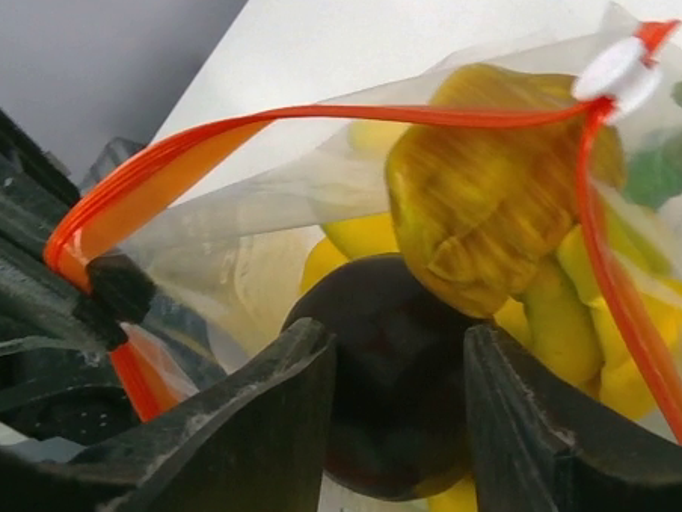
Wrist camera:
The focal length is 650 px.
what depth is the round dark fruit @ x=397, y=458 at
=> 138 millimetres.
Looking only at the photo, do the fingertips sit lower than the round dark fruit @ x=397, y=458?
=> No.
